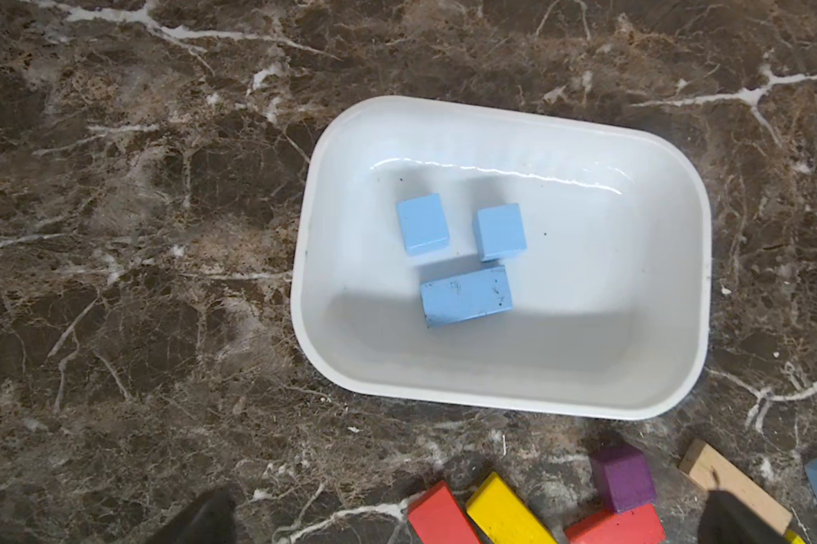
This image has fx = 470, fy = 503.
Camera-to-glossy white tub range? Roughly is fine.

about 341 millimetres

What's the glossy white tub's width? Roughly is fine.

about 165 millimetres

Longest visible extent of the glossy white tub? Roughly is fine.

about 245 millimetres

